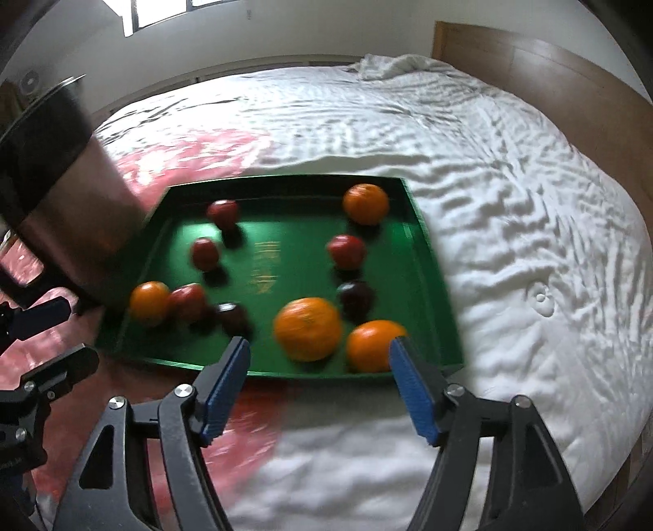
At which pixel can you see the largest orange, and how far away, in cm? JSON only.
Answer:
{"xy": [308, 329], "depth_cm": 15.9}

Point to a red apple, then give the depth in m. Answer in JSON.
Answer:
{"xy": [189, 300], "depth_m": 0.181}

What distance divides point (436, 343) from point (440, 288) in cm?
4.5

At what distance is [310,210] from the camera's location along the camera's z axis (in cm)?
28.0

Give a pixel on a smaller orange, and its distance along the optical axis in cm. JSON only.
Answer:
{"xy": [374, 343], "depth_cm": 15.7}

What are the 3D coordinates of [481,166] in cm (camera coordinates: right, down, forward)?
(27.0, -17.9, 32.8)

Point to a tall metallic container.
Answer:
[69,196]

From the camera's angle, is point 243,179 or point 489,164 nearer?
point 243,179

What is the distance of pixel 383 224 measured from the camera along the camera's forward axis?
0.882ft

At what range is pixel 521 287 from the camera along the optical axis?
203 mm

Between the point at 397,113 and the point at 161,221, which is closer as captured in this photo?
the point at 161,221

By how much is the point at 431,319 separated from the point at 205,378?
0.181 meters

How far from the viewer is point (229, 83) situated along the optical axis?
818 millimetres

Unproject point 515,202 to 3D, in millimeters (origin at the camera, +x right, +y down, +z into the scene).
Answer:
(285, -104, 273)

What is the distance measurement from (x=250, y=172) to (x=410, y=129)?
33.0cm

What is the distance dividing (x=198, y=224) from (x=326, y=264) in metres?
0.162

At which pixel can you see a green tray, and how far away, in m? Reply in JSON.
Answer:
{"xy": [425, 262], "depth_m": 0.221}

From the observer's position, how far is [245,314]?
185 millimetres

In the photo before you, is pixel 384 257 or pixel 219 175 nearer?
pixel 384 257

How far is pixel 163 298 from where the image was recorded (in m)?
0.182

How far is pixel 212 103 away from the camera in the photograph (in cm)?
60.1

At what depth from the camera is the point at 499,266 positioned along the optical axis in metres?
0.220
